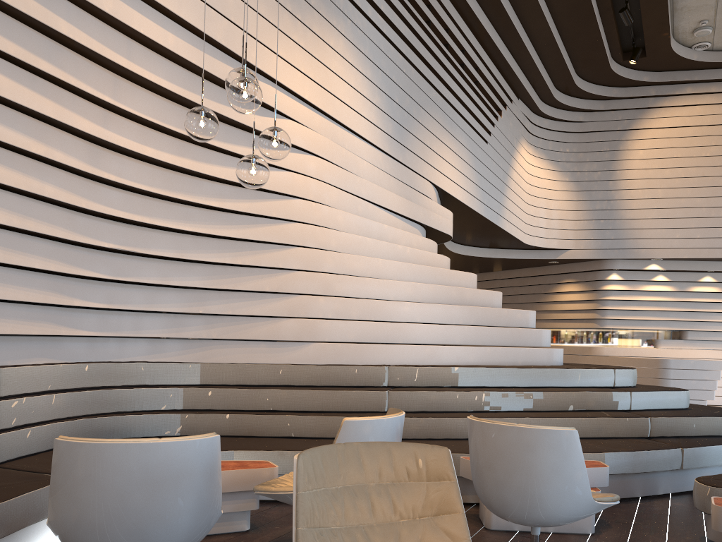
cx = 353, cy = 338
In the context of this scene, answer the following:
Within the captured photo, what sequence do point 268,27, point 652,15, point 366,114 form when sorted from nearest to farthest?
1. point 268,27
2. point 366,114
3. point 652,15

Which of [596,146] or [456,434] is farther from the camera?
[596,146]

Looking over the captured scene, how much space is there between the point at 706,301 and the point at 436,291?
28.0ft

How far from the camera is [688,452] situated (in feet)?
15.3

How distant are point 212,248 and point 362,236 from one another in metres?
1.46

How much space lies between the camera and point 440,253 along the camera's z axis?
11264mm

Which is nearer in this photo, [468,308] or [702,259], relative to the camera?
[468,308]

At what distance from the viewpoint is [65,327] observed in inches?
150

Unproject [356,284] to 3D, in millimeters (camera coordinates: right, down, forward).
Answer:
(21, -437, 5012)

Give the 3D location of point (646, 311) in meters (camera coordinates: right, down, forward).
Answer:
(5.63, -0.51, 11.95)

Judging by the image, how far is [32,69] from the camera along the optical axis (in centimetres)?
296

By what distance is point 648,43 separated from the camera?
9917 millimetres

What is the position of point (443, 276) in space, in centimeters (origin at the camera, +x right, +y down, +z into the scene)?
(85, -58, 583)

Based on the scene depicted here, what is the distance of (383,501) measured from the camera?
2.06m

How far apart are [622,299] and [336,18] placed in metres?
8.79

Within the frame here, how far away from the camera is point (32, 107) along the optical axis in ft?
9.74

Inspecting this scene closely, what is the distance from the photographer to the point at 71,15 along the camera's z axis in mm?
3002

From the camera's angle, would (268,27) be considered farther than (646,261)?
No

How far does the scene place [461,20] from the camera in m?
7.82

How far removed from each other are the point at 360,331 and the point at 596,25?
7.00 m

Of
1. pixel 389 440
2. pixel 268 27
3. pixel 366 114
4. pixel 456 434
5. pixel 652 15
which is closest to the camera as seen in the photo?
pixel 389 440

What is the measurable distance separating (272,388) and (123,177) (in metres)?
1.80

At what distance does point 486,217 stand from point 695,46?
202 inches
